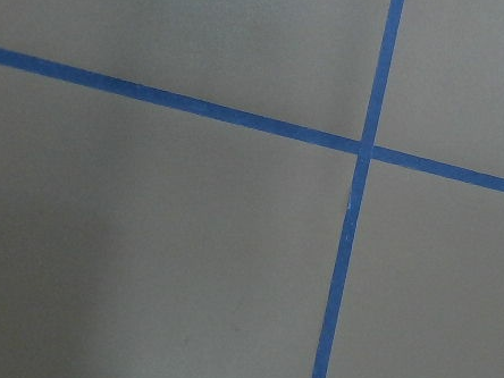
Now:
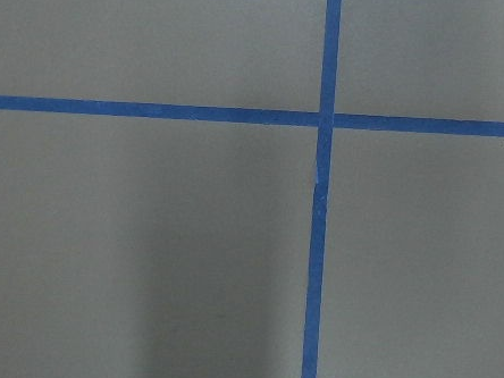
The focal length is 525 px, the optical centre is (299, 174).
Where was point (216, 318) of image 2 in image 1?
[231, 330]
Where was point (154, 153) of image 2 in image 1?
[192, 152]
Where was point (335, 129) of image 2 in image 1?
[372, 160]
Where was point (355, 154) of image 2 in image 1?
[387, 187]
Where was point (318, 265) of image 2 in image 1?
[338, 287]
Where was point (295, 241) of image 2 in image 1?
[321, 262]
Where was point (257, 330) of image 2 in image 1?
[270, 346]
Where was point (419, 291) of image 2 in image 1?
[423, 322]
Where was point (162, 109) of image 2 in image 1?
[207, 107]
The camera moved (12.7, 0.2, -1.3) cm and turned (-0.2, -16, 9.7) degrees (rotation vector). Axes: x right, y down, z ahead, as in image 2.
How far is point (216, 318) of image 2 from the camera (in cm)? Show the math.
In image 1: (231, 330)
Lens distortion: small
Without the rotation = (231, 330) rotated by (0.2, 16, -9.7) degrees = (405, 326)
Parallax in x = 405 - 216 = 189 px
Pixels from centre = 405 - 299 = 106 px
Depth = (focal length * move right - pixels from centre * move ahead) / parallax = (525 * 12.7 - 106 * (-1.3)) / 189 = (6667.5 - (-137.8)) / 189 = 6805.3 / 189 = 36.0 cm
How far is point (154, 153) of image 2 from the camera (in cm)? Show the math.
In image 1: (192, 152)
Lens distortion: small
Without the rotation = (192, 152) rotated by (0.2, 16, -9.7) degrees = (337, 156)
Parallax in x = 337 - 154 = 183 px
Pixels from centre = 337 - 299 = 38 px
Depth = (focal length * move right - pixels from centre * move ahead) / parallax = (525 * 12.7 - 38 * (-1.3)) / 183 = (6667.5 - (-49.4)) / 183 = 6716.9 / 183 = 36.7 cm
